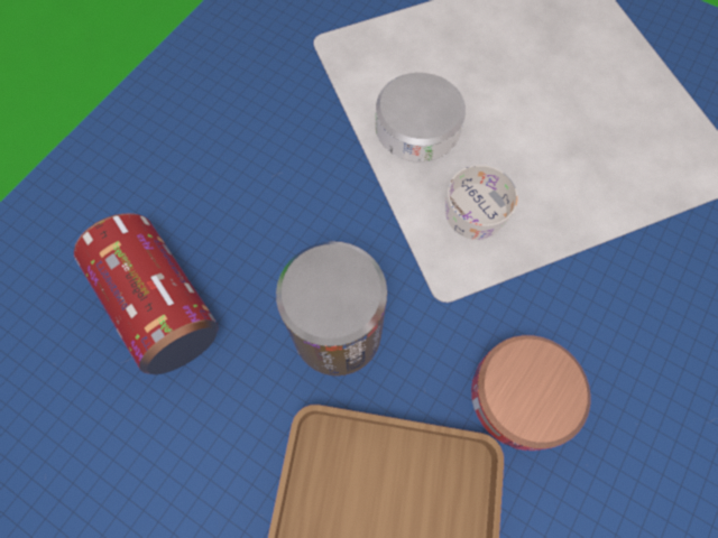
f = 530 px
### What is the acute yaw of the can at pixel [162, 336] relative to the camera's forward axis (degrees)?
36°

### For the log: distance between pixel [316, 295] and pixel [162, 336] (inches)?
4.9 inches

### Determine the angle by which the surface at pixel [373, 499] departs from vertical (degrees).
90°

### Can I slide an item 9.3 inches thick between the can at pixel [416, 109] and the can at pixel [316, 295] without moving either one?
no

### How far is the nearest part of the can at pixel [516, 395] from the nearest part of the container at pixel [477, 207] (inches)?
3.8 inches

